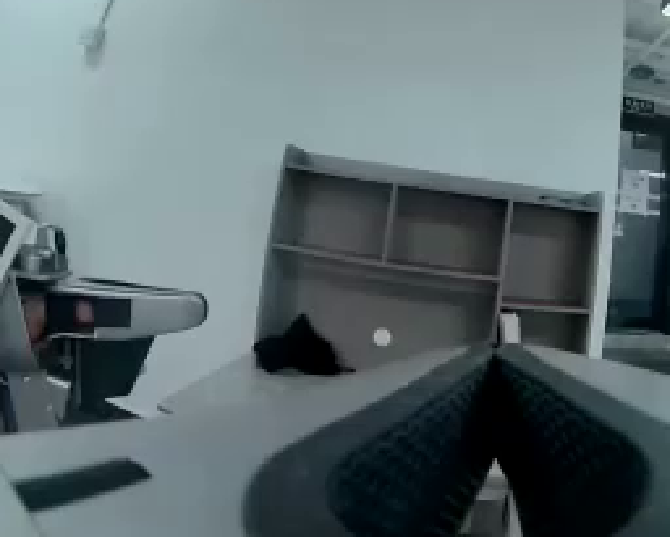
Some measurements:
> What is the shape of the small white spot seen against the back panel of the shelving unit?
Round
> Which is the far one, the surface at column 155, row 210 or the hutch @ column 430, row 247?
The surface at column 155, row 210, I'd say.
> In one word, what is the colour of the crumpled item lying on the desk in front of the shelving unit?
Black
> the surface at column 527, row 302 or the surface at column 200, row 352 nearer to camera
The surface at column 527, row 302 is in front.
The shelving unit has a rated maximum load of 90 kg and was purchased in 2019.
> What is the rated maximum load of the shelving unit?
90 kg
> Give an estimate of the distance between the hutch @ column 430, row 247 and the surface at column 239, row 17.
About 101.5 cm, straight-line.
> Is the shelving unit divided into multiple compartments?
Yes, it is.
